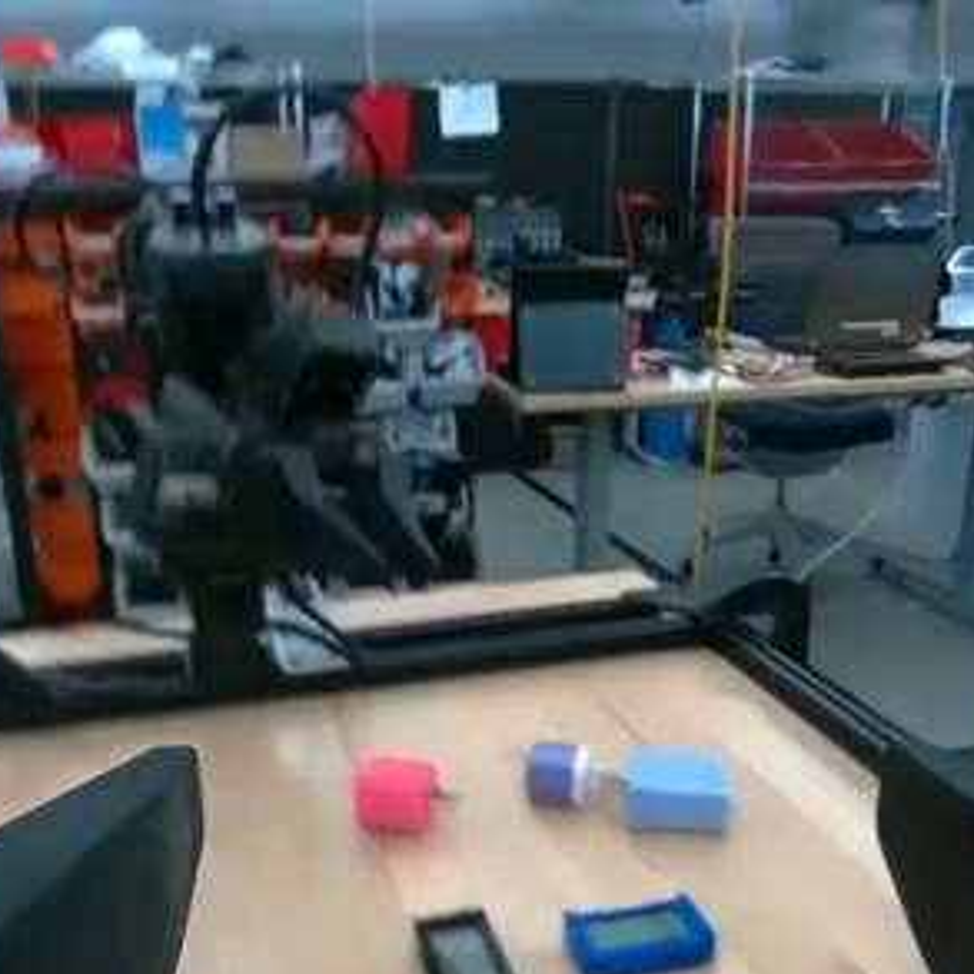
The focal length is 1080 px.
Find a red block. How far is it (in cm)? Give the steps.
Location: (400, 792)
Edges: (354, 796), (447, 796)
Apparent size = 447 − 354 = 93 px
Real size ≈ 5.2 cm
Depth = focal length × real size / apparent size = 1080 × 5.2 / 93 = 60.4 cm
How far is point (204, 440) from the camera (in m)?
0.49
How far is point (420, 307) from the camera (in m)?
2.27
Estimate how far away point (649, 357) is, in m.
2.64
